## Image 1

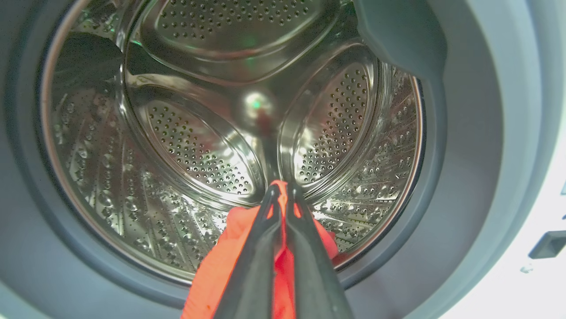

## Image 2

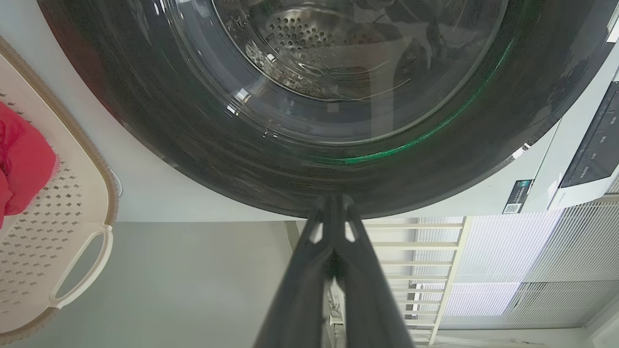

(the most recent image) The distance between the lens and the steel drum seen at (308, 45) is 30.1cm.
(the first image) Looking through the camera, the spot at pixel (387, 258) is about 17.2cm away.
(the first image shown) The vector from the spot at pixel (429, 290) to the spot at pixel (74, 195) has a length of 29.3cm.
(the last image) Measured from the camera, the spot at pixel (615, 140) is 30.7cm away.
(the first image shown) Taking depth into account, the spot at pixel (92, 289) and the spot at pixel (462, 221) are 27.7cm apart.
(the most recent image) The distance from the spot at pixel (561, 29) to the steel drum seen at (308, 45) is 22.2cm.
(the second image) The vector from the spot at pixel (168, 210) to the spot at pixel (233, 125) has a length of 22.0cm.
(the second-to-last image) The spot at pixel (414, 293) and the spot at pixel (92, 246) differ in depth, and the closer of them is the spot at pixel (414, 293).
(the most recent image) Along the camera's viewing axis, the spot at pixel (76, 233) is 39.3cm out.
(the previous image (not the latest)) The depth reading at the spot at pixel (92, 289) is 17.3cm.
